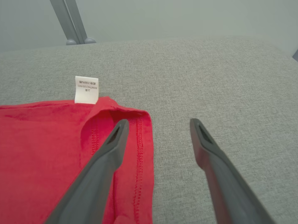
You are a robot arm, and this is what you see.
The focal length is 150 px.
Operator: I want to know how far the spot at (287, 87) is from the red hem at (138, 149). (Unit: centimetres) Return JSON.
Robot: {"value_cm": 24.2}
Operator: I want to know how far the spot at (2, 174) is from the spot at (219, 173). (Unit: centimetres) Return JSON.
Robot: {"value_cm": 18.1}
Operator: I want to know how far the spot at (248, 84) is from the spot at (65, 83). (Unit: centimetres) Return JSON.
Robot: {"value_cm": 26.3}
Operator: I want to know how far the spot at (10, 178) is from the spot at (252, 183). (Unit: centimetres) Return JSON.
Robot: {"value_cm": 22.3}
Operator: Please report how much more distance separates the camera from the spot at (287, 87) than from the spot at (2, 174). (Unit: centimetres) Return JSON.
Robot: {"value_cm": 8.4}
Operator: Need to know the nearer one: the spot at (252, 183) or the spot at (219, 173). Return JSON.
Robot: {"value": "spot at (219, 173)"}
